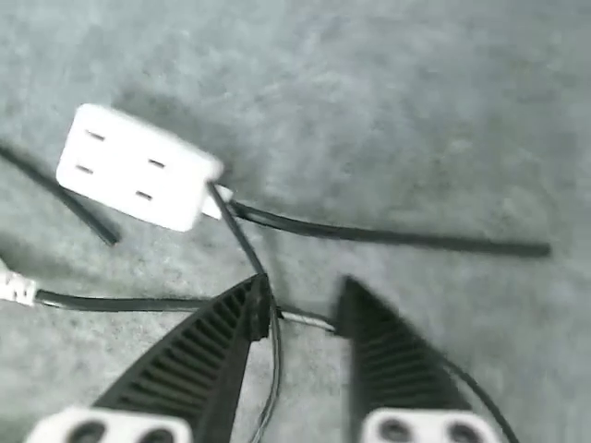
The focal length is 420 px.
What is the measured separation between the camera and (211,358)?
94 millimetres

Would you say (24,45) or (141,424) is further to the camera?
(24,45)

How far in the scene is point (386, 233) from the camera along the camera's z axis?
17.4 cm

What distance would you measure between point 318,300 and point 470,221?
0.071 meters

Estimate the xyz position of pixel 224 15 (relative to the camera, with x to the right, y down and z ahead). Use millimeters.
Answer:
(-26, -81, 168)

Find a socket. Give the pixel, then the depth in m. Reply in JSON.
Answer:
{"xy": [138, 166], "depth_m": 0.150}

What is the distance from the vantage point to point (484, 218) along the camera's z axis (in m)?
0.173

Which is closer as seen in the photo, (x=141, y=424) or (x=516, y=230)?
(x=141, y=424)

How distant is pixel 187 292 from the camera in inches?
7.22

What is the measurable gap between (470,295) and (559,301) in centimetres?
3.6

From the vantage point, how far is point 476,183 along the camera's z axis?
17.1cm

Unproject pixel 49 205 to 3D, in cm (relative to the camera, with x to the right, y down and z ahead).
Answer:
(-10.3, -0.5, 17.9)

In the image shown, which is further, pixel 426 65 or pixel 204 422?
pixel 426 65

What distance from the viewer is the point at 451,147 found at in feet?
0.556

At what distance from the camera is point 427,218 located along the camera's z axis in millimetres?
174

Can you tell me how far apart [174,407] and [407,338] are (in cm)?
5.6

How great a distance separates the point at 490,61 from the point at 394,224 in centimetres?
7.4

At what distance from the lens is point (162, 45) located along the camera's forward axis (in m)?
0.169
